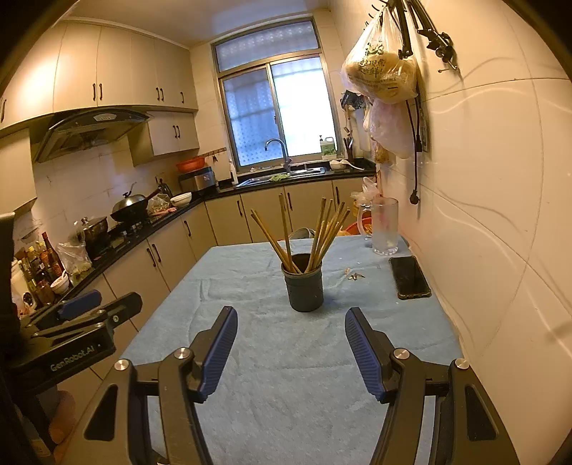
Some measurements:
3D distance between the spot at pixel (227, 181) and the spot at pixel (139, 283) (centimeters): 148
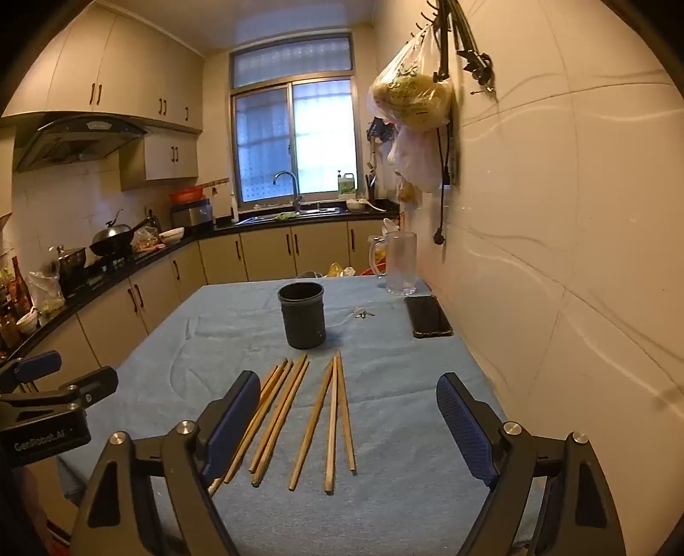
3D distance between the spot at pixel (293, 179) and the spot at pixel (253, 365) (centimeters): 194
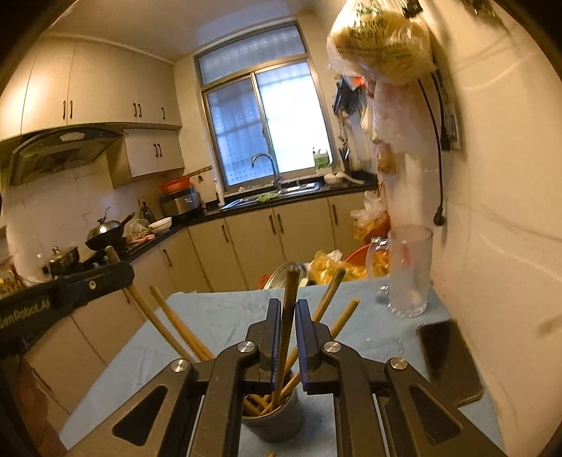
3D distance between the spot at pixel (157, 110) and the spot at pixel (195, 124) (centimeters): 45
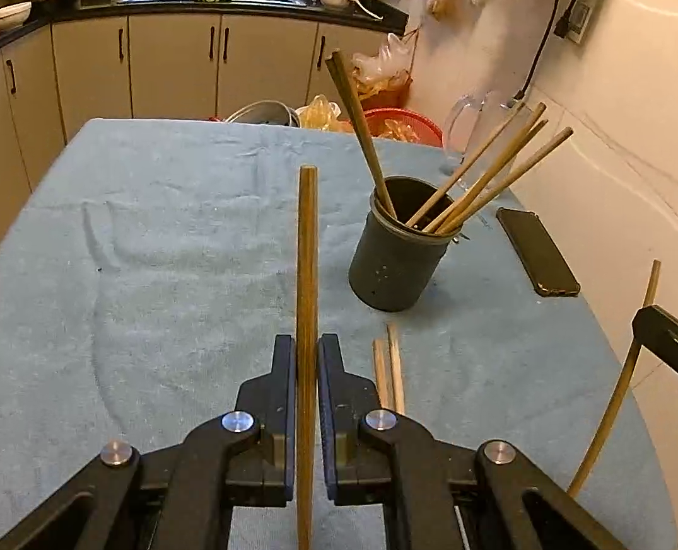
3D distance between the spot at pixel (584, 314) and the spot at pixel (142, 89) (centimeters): 159
